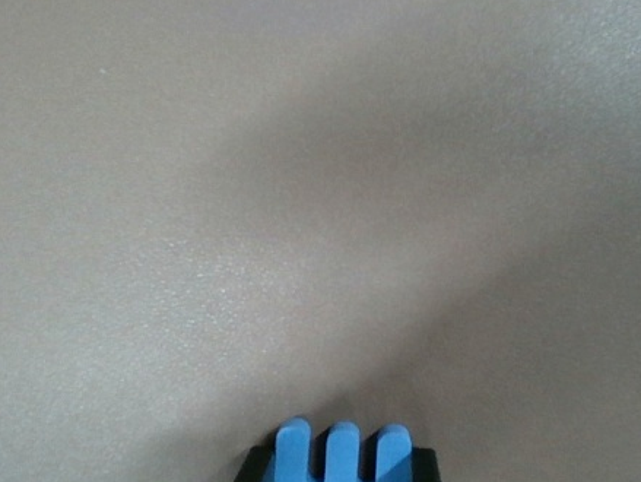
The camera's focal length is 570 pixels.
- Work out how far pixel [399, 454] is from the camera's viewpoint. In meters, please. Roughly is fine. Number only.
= 0.15
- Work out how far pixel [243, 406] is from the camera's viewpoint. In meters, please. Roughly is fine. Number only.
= 0.16
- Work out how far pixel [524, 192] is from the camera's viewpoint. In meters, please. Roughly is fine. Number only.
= 0.15
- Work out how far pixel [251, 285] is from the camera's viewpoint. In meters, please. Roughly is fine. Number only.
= 0.16
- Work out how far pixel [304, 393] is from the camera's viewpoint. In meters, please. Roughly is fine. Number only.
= 0.16
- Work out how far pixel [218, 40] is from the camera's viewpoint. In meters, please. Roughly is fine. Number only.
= 0.16
